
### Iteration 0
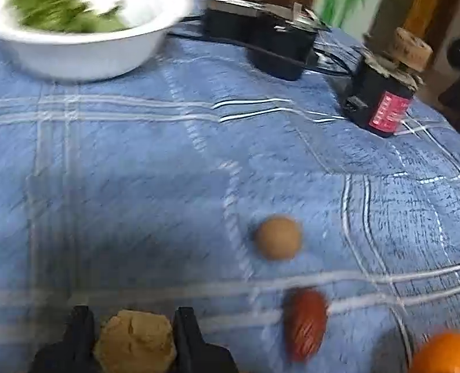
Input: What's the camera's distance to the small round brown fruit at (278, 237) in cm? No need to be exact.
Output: 14 centimetres.
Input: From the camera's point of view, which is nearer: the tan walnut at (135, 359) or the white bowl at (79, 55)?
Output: The tan walnut.
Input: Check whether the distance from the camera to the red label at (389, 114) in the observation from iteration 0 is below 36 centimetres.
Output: Yes.
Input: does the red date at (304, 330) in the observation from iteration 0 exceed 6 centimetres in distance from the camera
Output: Yes.

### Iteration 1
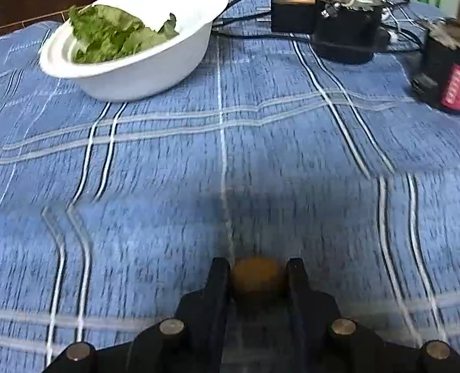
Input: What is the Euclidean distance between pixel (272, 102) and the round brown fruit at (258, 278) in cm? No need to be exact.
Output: 12 centimetres.
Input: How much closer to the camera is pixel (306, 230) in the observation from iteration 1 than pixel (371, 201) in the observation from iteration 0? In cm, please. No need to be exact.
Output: 6 centimetres.
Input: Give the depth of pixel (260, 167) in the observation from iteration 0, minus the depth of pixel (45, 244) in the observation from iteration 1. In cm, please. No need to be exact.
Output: 4 centimetres.

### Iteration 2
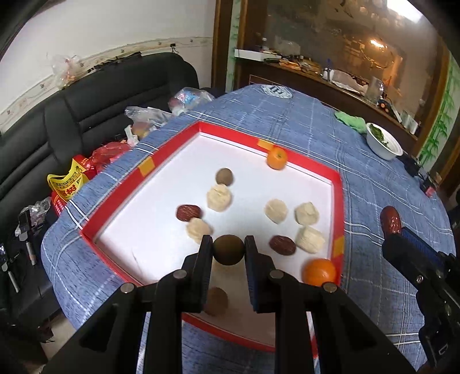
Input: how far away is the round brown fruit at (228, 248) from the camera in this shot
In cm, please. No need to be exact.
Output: 10 centimetres.
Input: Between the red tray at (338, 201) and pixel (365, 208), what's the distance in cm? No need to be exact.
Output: 8 centimetres.
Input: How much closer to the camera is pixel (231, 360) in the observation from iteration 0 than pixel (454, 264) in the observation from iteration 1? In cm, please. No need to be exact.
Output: 2 centimetres.
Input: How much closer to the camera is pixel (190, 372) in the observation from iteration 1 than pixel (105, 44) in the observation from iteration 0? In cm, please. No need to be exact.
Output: 12 centimetres.
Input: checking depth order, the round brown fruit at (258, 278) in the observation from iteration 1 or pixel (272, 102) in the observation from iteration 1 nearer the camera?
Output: The round brown fruit at (258, 278) in the observation from iteration 1.
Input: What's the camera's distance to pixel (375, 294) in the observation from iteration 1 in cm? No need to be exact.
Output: 11 centimetres.
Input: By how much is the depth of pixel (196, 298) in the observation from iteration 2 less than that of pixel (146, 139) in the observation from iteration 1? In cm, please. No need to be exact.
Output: 11 centimetres.
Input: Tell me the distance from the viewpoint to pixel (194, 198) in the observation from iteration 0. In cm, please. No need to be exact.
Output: 16 centimetres.
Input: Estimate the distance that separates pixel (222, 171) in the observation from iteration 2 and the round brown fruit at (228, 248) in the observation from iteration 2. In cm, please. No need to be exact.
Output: 12 centimetres.
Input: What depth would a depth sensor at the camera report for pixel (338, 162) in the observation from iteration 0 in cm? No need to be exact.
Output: 20 centimetres.
